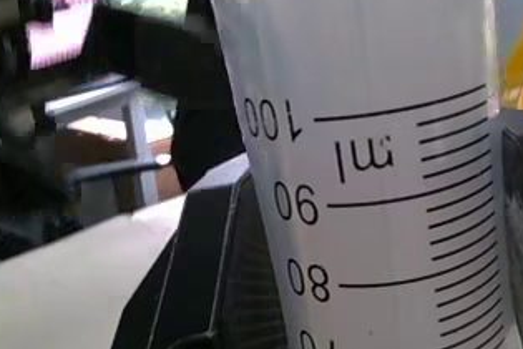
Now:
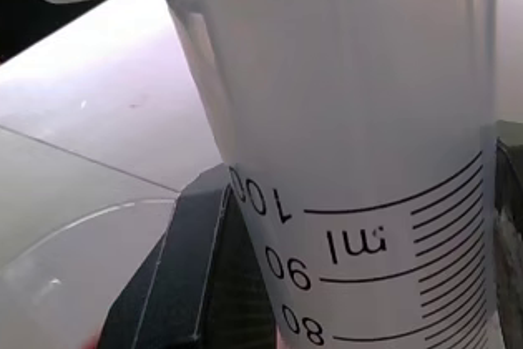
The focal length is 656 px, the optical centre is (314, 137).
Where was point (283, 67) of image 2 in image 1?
moved
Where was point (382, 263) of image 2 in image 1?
moved
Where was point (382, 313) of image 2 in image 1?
moved
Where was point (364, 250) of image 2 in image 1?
moved
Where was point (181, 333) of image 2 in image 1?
on the gripper
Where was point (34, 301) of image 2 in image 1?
out of view
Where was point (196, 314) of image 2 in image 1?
on the gripper
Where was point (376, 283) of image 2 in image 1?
moved
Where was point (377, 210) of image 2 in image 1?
moved
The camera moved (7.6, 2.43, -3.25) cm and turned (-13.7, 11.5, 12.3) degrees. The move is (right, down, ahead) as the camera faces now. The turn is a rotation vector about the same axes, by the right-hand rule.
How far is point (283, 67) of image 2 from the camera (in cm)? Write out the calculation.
In image 1: it moved, so can't triangulate
Estimated depth ≈ 6.5 cm
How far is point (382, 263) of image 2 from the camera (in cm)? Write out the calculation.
In image 1: it moved, so can't triangulate
Estimated depth ≈ 7.5 cm
